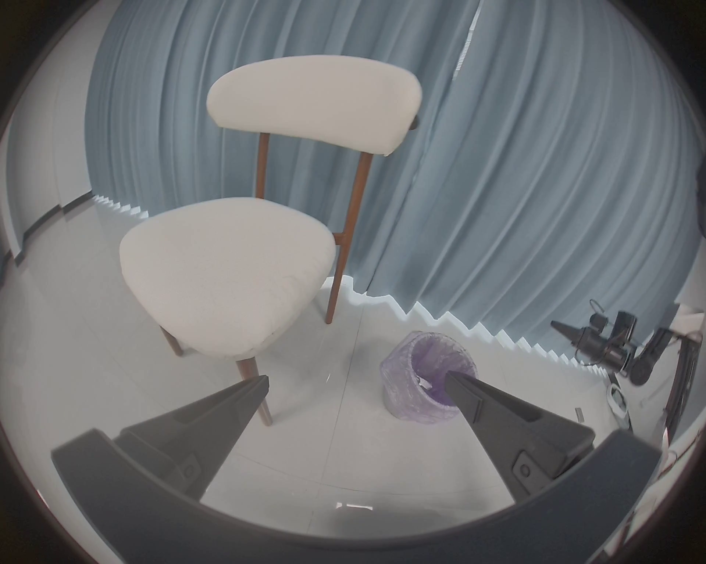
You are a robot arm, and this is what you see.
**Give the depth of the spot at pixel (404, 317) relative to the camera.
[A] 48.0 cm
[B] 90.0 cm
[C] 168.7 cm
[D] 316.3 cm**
[B] 90.0 cm

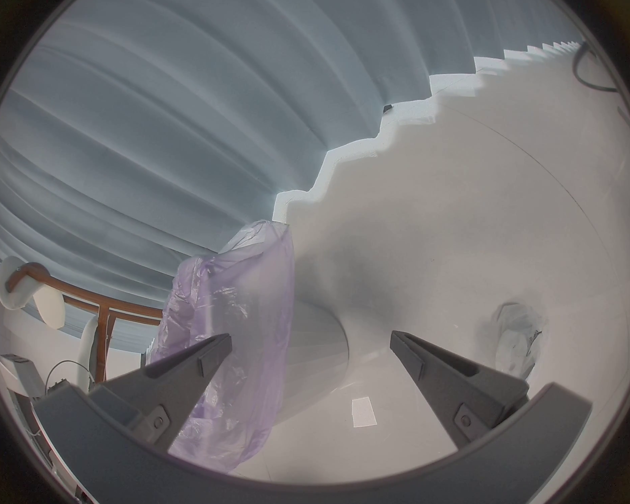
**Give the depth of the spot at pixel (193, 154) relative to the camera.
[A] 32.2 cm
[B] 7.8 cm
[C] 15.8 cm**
[A] 32.2 cm

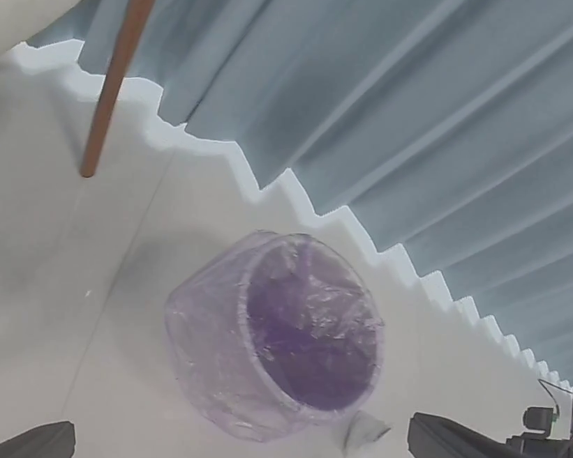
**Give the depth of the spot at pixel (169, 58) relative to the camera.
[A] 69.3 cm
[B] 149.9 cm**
[A] 69.3 cm

